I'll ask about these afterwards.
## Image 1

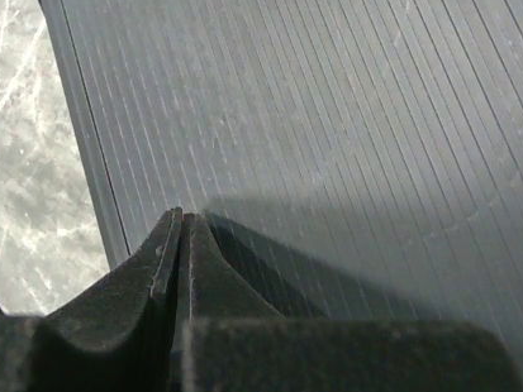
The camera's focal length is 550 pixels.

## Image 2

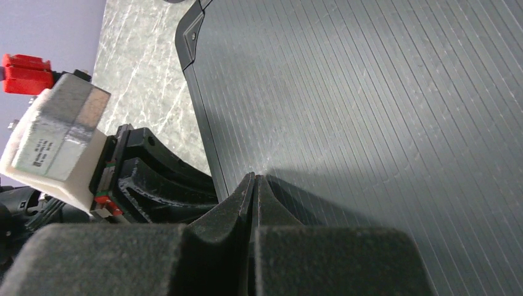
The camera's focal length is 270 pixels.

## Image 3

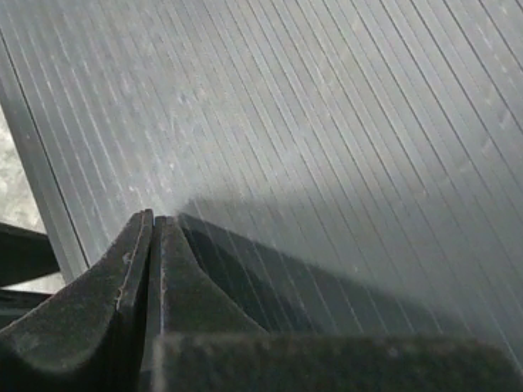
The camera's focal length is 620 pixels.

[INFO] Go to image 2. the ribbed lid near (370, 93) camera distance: 0.113 meters
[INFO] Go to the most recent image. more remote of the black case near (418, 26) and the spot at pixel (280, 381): the black case near (418, 26)
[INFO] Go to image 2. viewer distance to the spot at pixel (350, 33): 0.119 meters
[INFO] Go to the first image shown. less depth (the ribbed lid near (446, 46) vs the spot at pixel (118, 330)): the spot at pixel (118, 330)
